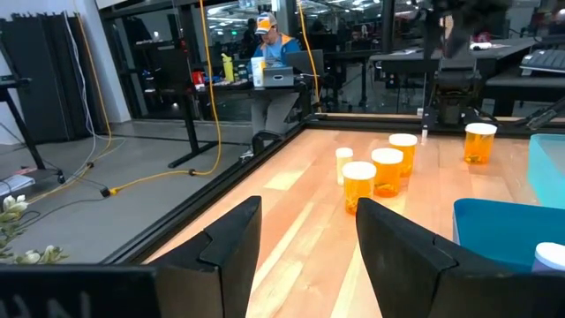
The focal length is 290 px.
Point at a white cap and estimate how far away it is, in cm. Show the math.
Pixel: (387, 155)
Opposite edges: (371, 156), (403, 156)
Span in pixels = 403 - 371 = 32 px
True span ≈ 4.6 cm
Depth = focal length * true span / span in pixels = 290 * 4.6 / 32 = 41.7 cm
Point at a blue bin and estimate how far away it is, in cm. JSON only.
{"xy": [500, 229], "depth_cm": 29.3}
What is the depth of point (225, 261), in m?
0.06
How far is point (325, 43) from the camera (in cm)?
300.9
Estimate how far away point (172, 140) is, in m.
3.78
